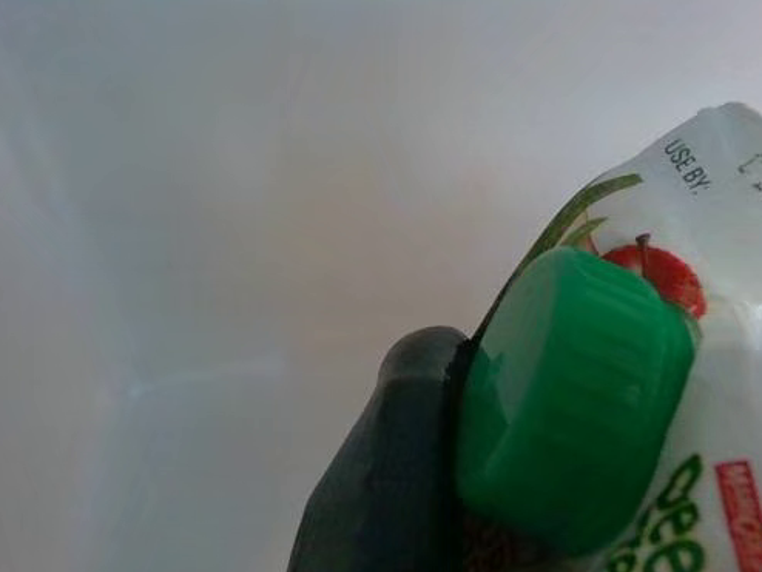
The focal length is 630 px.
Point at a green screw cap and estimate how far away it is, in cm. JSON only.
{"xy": [583, 353], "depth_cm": 5.9}
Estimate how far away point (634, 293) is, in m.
0.063
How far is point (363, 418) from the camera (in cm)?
7.0
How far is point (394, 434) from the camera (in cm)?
6.5
